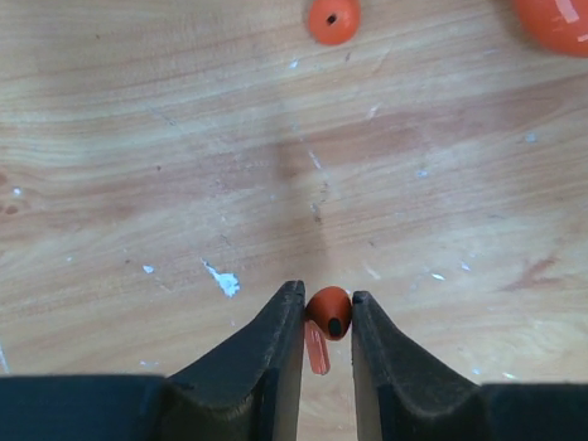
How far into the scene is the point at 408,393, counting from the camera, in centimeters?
7.0 cm
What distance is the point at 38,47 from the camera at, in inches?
6.4 in
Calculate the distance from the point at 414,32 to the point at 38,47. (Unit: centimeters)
12.1 cm
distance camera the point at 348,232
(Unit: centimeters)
17.8 cm
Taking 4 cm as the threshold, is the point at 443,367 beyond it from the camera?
Yes
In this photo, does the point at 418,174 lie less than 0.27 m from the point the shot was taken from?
Yes
